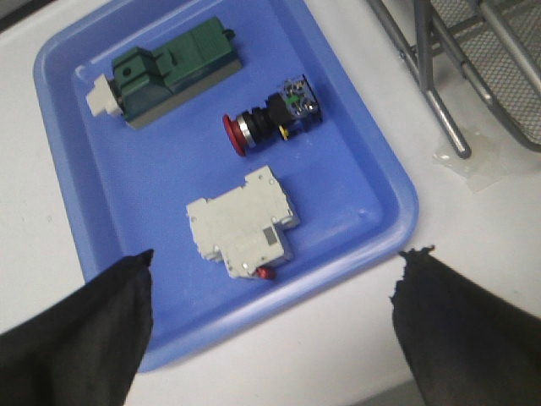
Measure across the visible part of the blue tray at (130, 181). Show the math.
Real size: about 25.8 cm
Edges: (69, 219), (348, 80)
Size in pixels = sqrt((348 - 69)^2 + (219 - 80)^2) = 312 px
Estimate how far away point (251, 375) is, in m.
0.313
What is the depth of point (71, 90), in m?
0.422
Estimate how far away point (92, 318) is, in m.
0.082
